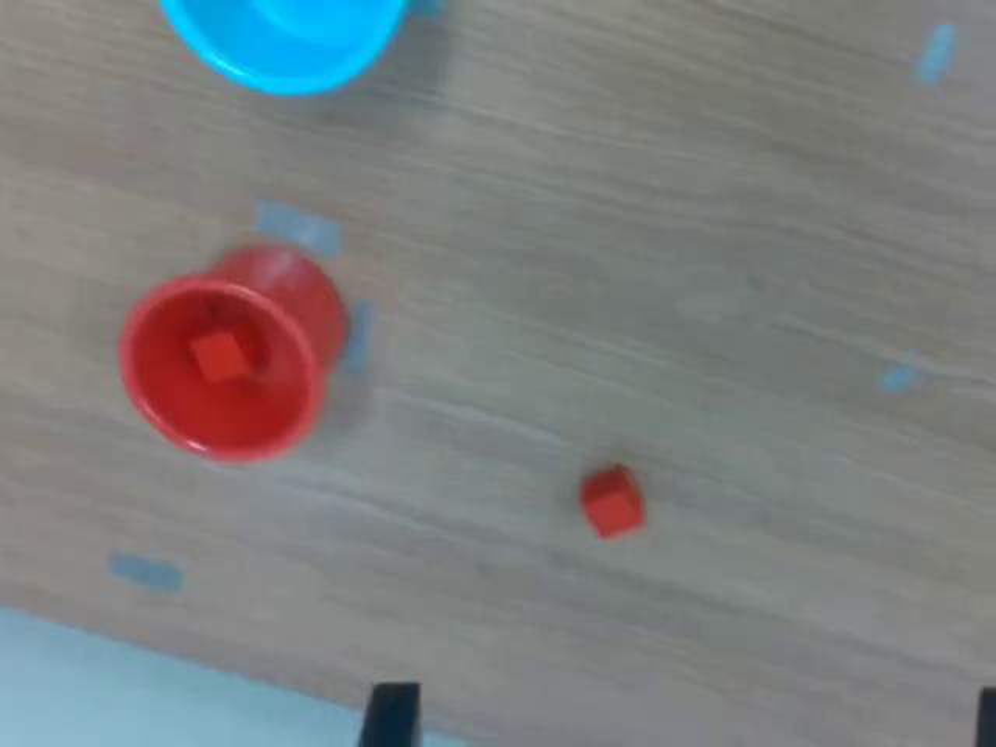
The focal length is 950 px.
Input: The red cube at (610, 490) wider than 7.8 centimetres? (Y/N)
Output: N.
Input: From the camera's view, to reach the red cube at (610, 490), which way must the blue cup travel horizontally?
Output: Right.
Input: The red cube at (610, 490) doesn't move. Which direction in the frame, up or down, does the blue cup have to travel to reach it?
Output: Down.
